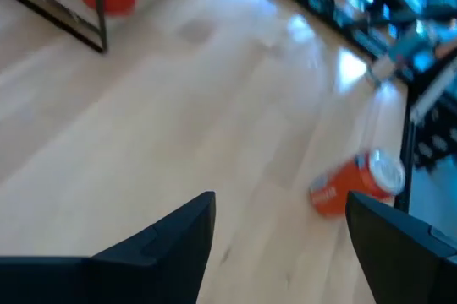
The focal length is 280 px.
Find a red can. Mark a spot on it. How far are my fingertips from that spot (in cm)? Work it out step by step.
Where the fingertips would meet: pixel (278, 202), depth ≈ 11.0 cm
Red can: pixel (370, 174), depth ≈ 31.1 cm
Ahead = object depth - fingertip depth = 31.1 - 11.0 = 20.1 cm
Right of the fingertips ≈ 12.3 cm
Down from the fingertips ≈ 0.3 cm
Distance = √(ahead² + right² + down²) = √(20.1² + 12.3² + 0.3²) = 23.6 cm
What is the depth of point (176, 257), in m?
0.067
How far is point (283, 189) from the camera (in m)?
0.399
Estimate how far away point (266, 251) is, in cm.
34.9
